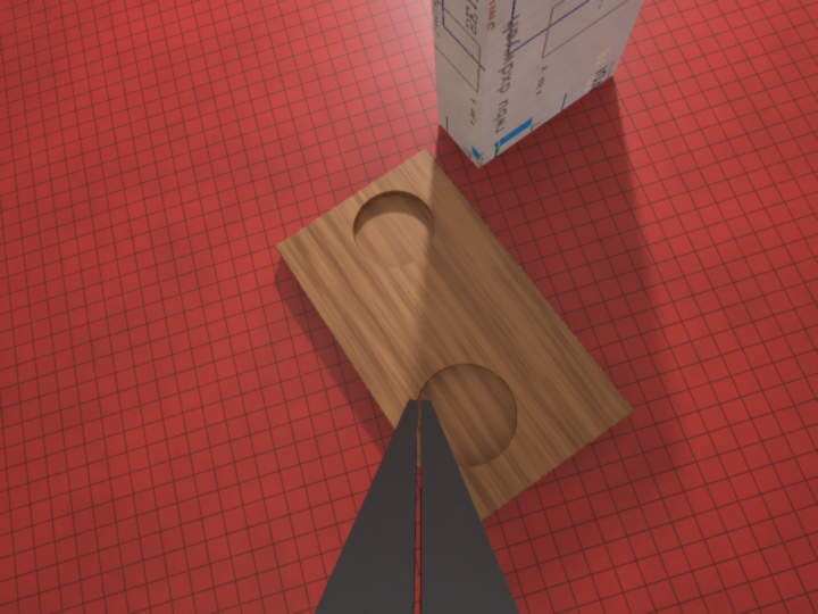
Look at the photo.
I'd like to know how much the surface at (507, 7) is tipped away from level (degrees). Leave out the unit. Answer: 90
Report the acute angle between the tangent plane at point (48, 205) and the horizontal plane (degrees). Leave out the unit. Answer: 0
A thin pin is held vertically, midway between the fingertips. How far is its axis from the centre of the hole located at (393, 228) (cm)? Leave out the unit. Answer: 10
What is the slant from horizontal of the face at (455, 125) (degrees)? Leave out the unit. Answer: 90
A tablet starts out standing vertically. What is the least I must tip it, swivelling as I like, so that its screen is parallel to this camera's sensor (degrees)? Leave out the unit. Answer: 74
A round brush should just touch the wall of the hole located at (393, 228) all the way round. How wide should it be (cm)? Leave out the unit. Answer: 4
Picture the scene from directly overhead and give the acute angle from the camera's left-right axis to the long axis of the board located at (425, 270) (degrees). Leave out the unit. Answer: 56
